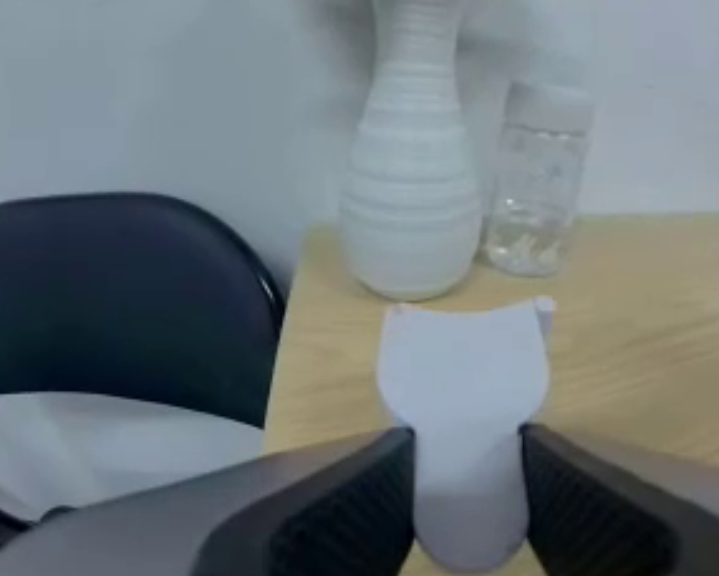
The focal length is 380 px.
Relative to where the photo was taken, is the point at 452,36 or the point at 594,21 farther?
the point at 594,21

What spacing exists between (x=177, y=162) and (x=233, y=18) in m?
0.137

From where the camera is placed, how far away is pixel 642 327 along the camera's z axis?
0.221 m

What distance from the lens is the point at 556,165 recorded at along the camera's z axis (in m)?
0.230

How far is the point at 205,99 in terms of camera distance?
1.029ft

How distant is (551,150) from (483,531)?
228mm

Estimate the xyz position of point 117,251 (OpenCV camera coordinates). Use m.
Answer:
(-0.215, -0.028, 0.325)

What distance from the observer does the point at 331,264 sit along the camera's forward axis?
0.315 metres

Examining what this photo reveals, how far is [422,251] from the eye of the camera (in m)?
0.236

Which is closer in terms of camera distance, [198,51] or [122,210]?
[198,51]

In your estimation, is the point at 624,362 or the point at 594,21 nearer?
the point at 624,362

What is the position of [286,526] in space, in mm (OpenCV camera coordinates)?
(-14, 41, 63)

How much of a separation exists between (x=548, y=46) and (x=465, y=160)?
0.638ft

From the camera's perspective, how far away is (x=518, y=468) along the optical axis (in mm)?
108

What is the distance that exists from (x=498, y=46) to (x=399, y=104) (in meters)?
0.176

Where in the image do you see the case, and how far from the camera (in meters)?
(462, 397), 0.123 meters

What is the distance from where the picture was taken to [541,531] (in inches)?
3.78

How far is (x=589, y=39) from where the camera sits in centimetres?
27.8
